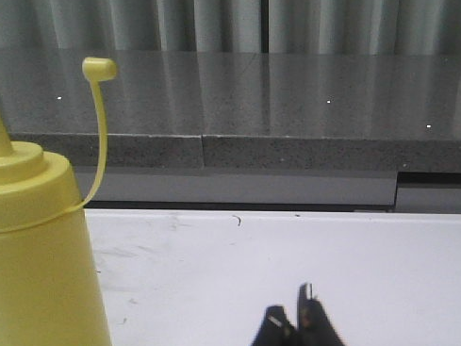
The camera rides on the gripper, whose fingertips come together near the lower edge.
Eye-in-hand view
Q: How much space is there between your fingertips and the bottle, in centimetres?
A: ~18.4 centimetres
